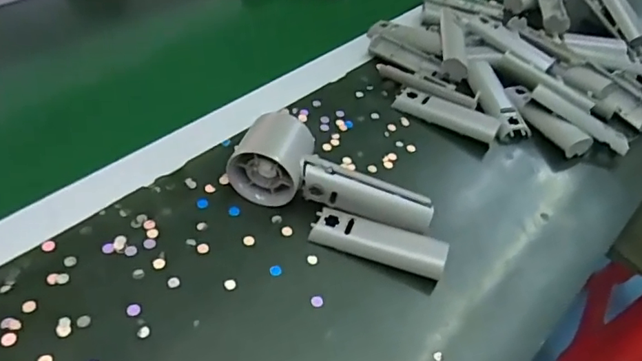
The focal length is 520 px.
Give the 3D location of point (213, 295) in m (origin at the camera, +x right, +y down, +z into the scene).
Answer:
(-0.076, 0.081, 0.370)

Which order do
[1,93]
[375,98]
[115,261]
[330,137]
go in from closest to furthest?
[115,261] → [330,137] → [375,98] → [1,93]

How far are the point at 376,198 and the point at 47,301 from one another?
243 millimetres

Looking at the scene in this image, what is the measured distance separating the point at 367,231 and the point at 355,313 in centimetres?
6.6

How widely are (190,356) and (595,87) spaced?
514 mm

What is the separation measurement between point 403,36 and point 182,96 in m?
0.45

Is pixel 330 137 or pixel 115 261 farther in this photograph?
pixel 330 137

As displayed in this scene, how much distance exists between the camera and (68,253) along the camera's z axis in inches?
14.87

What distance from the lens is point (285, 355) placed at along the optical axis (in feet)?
1.14

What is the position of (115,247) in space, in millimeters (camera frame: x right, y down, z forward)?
(-152, 50, 386)

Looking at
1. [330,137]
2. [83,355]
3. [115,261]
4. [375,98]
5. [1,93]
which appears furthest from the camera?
[1,93]

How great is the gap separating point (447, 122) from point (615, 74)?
0.756 ft

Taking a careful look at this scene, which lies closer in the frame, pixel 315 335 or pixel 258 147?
pixel 315 335

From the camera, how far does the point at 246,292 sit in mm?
374

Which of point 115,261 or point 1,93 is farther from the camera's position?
point 1,93

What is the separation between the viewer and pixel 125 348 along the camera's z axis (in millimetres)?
335

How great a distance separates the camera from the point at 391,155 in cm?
48.8

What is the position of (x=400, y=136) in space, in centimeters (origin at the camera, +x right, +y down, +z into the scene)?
(7.7, -4.3, 51.0)

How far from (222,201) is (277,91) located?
15.5 centimetres

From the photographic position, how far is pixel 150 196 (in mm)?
421

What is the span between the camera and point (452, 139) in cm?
52.5

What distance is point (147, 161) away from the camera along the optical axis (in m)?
0.45

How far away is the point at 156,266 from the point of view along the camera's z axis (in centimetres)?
37.9
